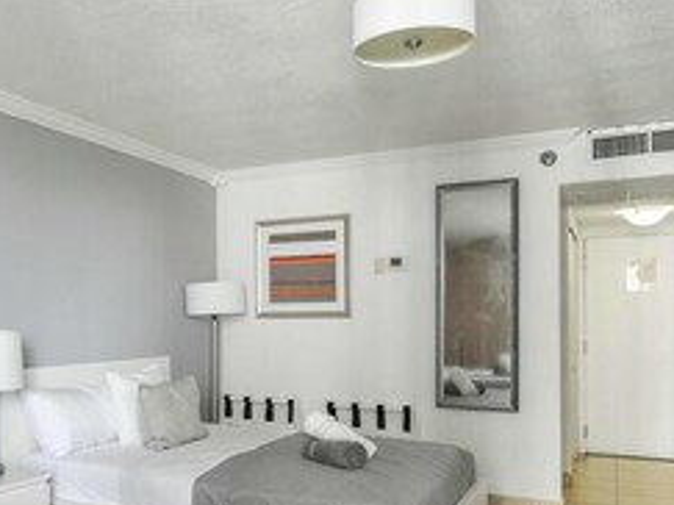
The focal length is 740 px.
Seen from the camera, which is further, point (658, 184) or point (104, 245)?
point (658, 184)

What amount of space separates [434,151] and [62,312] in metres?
2.85

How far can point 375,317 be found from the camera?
18.6ft

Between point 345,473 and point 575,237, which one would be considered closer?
point 345,473

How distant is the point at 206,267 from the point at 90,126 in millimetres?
1880

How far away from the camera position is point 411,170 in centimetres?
563

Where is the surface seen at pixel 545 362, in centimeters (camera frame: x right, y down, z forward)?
(126, 73, 525)

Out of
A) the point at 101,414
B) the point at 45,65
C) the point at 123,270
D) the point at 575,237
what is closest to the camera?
the point at 45,65

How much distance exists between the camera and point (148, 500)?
3268 millimetres

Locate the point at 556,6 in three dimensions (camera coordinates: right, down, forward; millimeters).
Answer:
(770, -923, 3177)

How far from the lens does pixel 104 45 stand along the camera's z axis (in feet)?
10.2

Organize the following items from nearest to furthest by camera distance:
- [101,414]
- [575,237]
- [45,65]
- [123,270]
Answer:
[45,65] < [101,414] < [123,270] < [575,237]

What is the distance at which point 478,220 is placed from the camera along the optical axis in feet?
17.8

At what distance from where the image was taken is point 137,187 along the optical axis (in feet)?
16.2

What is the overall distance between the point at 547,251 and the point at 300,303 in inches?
68.6

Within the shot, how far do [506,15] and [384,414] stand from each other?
315 centimetres

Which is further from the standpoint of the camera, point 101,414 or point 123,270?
point 123,270

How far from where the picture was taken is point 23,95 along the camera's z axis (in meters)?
3.67

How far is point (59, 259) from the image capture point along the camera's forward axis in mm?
4077

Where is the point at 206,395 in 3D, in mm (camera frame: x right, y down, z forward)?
(-1063, 1149, 5793)

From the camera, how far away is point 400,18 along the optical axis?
7.24 feet

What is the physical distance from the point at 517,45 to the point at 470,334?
2329 mm

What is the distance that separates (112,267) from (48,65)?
1649 mm
